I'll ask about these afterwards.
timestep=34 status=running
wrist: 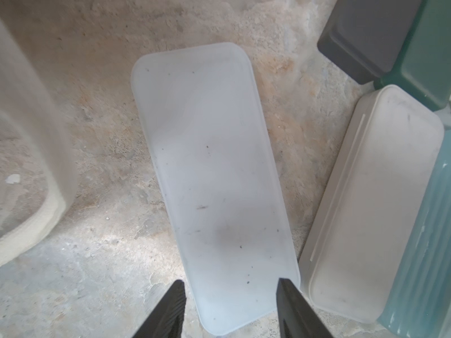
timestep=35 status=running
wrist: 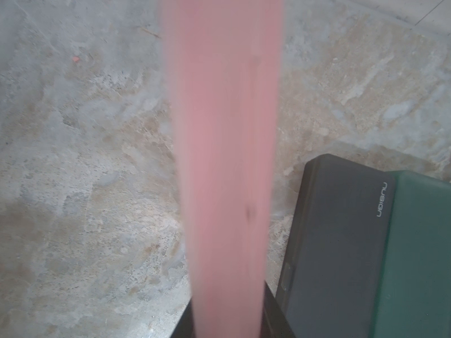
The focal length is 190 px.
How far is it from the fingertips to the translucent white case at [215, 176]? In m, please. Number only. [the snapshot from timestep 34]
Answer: 0.082
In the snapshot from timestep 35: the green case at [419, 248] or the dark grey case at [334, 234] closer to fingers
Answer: dark grey case
